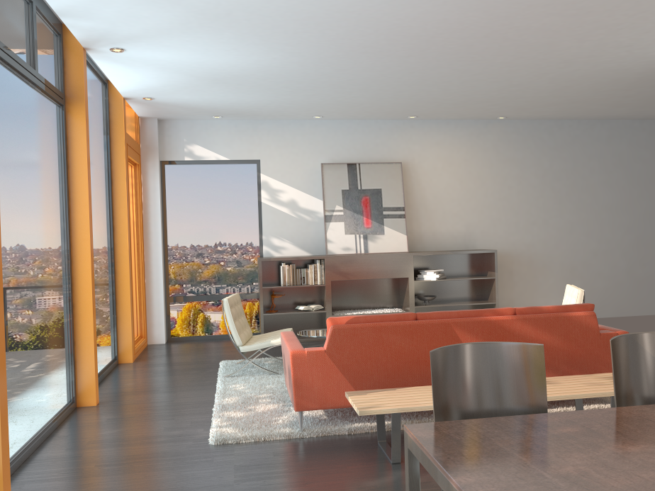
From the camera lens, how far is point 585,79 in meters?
7.20

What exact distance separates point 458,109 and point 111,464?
656 cm

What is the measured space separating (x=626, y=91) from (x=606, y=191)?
2.42 meters

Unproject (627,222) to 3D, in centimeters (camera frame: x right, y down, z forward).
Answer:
(481, -37, 997)

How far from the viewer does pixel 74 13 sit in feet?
15.5

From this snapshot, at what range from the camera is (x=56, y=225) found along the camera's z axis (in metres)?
5.23

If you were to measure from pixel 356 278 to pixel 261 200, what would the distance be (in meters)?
1.85

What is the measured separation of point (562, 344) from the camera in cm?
468

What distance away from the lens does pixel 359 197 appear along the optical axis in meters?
9.12

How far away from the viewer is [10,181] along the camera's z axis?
421 cm

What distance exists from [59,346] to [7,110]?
1990mm

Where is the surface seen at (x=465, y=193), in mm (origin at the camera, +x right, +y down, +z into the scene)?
(2111, -803, 9581)

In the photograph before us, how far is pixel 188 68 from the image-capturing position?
6.30 m

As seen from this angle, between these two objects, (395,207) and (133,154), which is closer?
(133,154)

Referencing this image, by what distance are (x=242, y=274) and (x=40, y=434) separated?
188 inches

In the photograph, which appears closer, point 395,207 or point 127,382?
point 127,382

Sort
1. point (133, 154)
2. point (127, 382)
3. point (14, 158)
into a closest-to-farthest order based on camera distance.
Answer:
1. point (14, 158)
2. point (127, 382)
3. point (133, 154)

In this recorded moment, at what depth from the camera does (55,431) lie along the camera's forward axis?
4.84m

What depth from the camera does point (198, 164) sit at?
9.05m

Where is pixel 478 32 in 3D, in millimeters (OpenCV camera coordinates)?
(1304, -1838, 5392)

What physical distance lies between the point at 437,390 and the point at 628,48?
4.96m

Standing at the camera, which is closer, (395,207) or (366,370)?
(366,370)

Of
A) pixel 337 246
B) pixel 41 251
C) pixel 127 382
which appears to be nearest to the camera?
pixel 41 251
